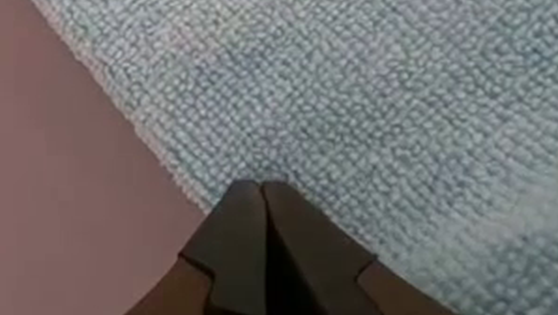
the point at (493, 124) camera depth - 0.109 m.
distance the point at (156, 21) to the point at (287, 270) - 0.064 m.
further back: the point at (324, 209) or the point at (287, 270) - The point at (324, 209).
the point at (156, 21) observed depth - 0.121 m.
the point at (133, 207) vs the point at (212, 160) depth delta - 0.027 m.
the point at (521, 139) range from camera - 0.108 m.
